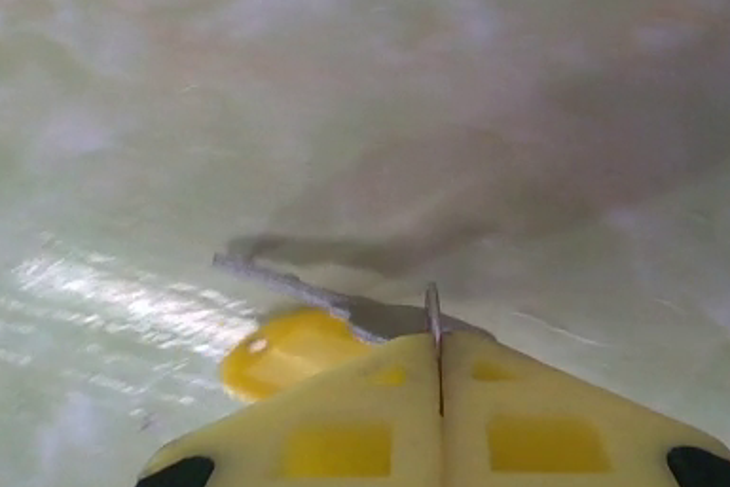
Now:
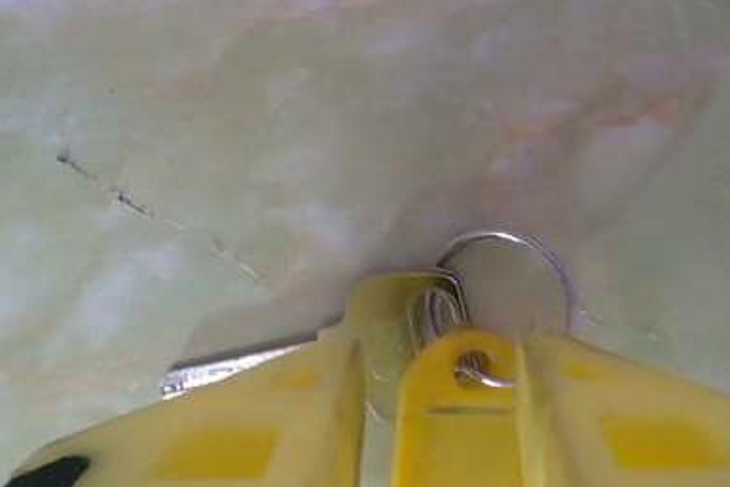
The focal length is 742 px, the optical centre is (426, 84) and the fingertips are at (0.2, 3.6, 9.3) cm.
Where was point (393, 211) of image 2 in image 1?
[539, 32]
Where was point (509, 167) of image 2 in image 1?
[651, 36]
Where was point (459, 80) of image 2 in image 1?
out of view
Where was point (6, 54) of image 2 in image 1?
out of view
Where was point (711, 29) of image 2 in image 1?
out of view
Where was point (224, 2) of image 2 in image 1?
out of view
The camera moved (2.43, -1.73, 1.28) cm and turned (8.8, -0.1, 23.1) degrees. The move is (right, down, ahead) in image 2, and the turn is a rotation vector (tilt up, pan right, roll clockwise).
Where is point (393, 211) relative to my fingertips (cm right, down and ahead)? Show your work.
Match in image 1: (539, 32)
Lens distortion: small
Corrected for the turn = (539, 32) rotated by (-8.8, 0.1, -23.1) degrees = (533, 103)
Parallax in x = 533 - 393 = 140 px
Pixels from centre = 533 - 426 = 107 px
Depth = (focal length * move right - pixels from centre * move ahead) / parallax = (742 * 2.43 - 107 * 1.28) / 140 = (1803.06 - 136.96) / 140 = 1666.1 / 140 = 11.9 cm
Right of the camera = (x - centre x) * depth / focal length = (393 - 426) * 11.9 / 742 = -0.5 cm
Down from the camera = (y - centre y) * depth / focal length = (211 - 84) * 11.9 / 742 = 2.0 cm
From the fingertips = (right, down, depth) - fingertips = (-0.5, 2.0, 11.9) - (0.2, 3.6, 9.3) = (-0.7, -1.6, 2.6) cm
Between the fingers? no
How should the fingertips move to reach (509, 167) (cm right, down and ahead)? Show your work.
Match in image 1: (651, 36)
Lens distortion: small
Corrected for the turn = (651, 36) rotated by (-8.8, 0.1, -23.1) degrees = (637, 63)
Parallax in x = 637 - 509 = 128 px
Pixels from centre = 637 - 426 = 211 px
Depth = (focal length * move right - pixels from centre * move ahead) / parallax = (742 * 2.43 - 211 * 1.28) / 128 = (1803.06 - 270.08) / 128 = 1532.98 / 128 = 12.0 cm
Right of the camera = (x - centre x) * depth / focal length = (509 - 426) * 12.0 / 742 = 1.3 cm
Down from the camera = (y - centre y) * depth / focal length = (167 - 84) * 12.0 / 742 = 1.3 cm
From the fingertips = (right, down, depth) - fingertips = (1.3, 1.3, 12.0) - (0.2, 3.6, 9.3) = (1.1, -2.3, 2.7) cm
Between the fingers? no
